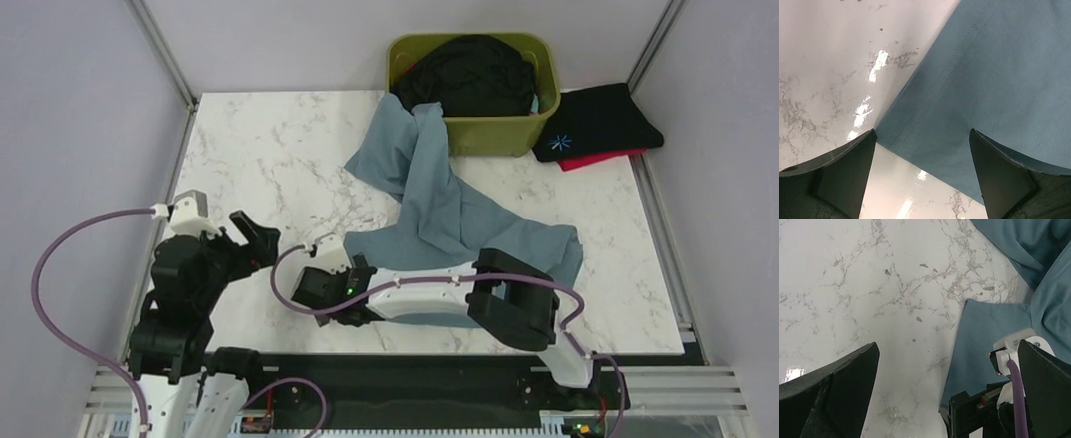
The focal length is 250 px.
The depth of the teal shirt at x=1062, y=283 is 416mm.
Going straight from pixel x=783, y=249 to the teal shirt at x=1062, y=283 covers 436mm.
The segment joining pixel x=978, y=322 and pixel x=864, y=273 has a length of 199mm.
